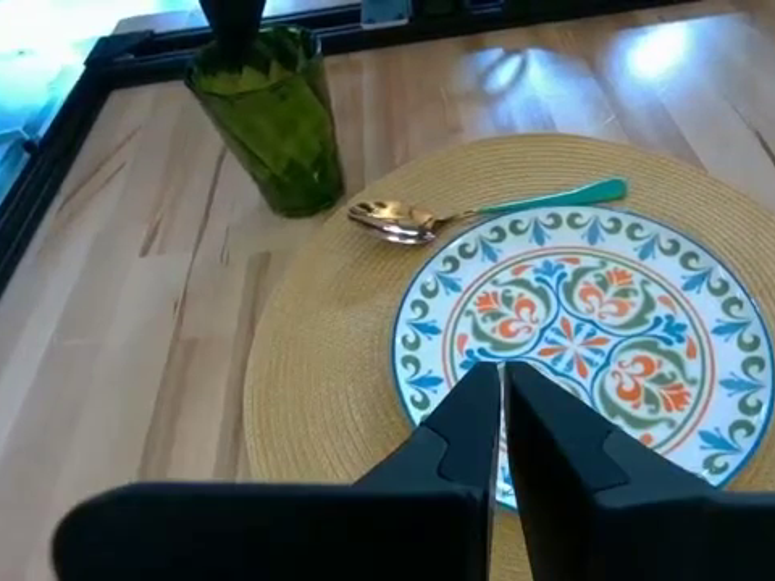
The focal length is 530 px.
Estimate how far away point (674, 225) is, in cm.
34.6
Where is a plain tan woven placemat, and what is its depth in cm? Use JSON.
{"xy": [326, 422], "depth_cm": 28.8}
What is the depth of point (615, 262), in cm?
32.6
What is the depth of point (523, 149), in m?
0.41
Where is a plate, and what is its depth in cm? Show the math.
Pixel: (582, 291)
Edge pixels: (405, 294), (774, 369)
Size in pixels = sqrt((774 - 405)^2 + (369 - 294)^2) = 377 px
Real size ≈ 20.3 cm
Distance from the camera = focal length * real size / size in pixels = 530 * 20.3 / 377 = 28.5 cm
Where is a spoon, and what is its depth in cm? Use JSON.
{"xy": [402, 223], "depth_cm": 35.6}
